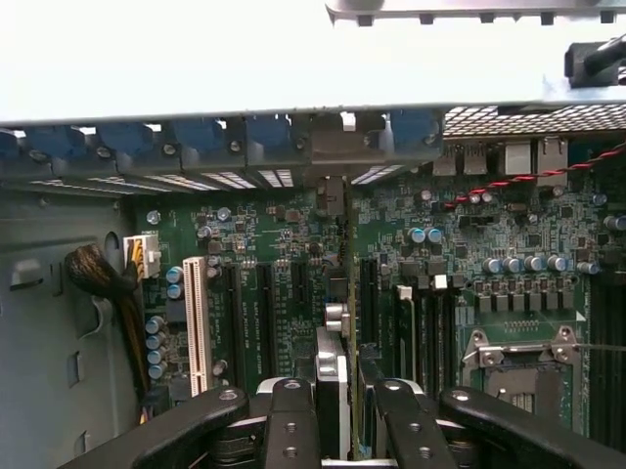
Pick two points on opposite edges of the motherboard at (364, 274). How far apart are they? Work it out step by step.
True span ≈ 26.4 cm
Endpoints: (161, 259), (590, 292)
Span in the image = sqrt((590 - 161)^2 + (292 - 259)^2) = 430 px
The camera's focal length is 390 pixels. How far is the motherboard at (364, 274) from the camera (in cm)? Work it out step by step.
Depth = focal length * true span / span in the image = 390 * 26.4 / 430 = 23.9 cm
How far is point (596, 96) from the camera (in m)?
0.082
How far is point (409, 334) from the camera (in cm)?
21.2
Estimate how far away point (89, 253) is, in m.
0.164
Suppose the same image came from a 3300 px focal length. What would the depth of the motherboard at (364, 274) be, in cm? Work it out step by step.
Depth = focal length * true span / span in the image = 3300 * 26.4 / 430 = 202.6 cm
